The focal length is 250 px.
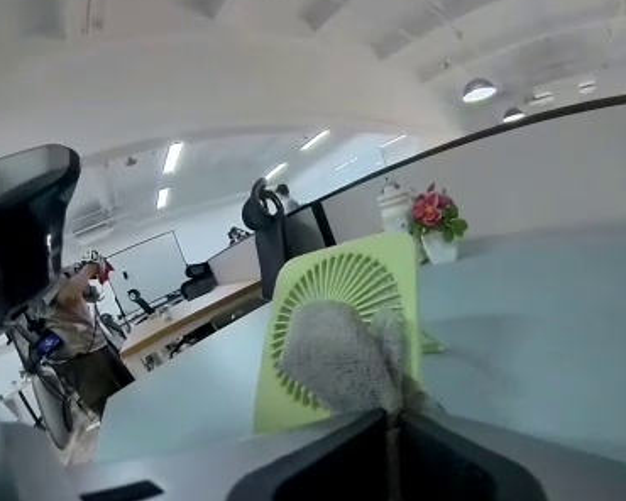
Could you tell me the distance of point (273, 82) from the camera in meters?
2.779

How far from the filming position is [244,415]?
24.7 cm

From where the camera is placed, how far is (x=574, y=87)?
2816mm

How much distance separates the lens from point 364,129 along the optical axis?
3724 millimetres

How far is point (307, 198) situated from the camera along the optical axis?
6.108 m

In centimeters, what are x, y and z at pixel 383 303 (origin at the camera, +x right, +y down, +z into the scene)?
(4.0, 3.1, 14.3)

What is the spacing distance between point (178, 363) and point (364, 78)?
4400 mm

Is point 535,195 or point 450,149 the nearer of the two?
point 535,195

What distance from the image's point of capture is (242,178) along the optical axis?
5.829 m

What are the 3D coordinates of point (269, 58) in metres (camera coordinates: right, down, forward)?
(-0.623, -2.202, 2.739)

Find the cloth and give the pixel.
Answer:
(335,352)

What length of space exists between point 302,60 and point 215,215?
13.801 ft

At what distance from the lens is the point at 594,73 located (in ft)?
7.757

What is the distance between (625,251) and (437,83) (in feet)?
20.064

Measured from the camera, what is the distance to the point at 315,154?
232.01 inches

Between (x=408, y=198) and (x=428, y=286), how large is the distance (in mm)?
200

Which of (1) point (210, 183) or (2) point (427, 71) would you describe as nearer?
(2) point (427, 71)

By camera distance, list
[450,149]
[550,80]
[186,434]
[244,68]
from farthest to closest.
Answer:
[550,80], [244,68], [450,149], [186,434]
